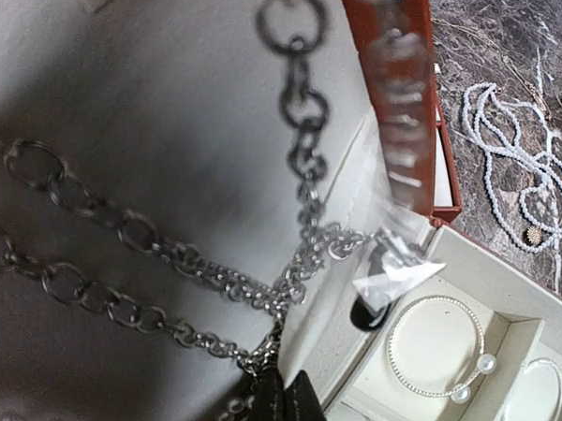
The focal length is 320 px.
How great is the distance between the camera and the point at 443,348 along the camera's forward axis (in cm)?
14.4

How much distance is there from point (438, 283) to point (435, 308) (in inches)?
0.55

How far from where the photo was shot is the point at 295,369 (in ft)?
0.25

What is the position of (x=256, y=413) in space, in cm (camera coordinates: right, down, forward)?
(-0.6, 4.8, 6.6)

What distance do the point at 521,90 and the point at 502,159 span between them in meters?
0.09

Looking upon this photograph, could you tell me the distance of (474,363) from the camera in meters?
0.14

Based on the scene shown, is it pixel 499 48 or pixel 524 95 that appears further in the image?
pixel 499 48

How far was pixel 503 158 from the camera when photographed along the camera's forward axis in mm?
191

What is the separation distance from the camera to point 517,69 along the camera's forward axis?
0.22 metres

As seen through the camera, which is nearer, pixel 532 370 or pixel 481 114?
pixel 532 370

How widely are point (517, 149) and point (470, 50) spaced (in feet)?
0.37

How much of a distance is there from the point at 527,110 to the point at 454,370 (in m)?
0.21

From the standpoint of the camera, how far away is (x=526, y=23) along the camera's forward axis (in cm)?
24.5

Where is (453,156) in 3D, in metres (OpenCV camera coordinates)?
(0.119, -0.037, 0.198)

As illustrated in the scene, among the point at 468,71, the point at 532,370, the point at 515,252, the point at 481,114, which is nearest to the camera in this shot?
the point at 532,370

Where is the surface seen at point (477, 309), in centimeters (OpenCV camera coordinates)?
(10.9, 5.4, 14.9)

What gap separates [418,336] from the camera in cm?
15.0

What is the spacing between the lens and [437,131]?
0.18 metres

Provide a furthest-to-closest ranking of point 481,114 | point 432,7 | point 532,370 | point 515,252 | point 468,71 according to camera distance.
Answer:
point 432,7, point 468,71, point 481,114, point 515,252, point 532,370

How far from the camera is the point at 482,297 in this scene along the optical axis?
14.9 centimetres

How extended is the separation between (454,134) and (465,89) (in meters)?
0.05

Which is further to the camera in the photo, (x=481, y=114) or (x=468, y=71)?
(x=468, y=71)

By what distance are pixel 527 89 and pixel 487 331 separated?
21.4 centimetres
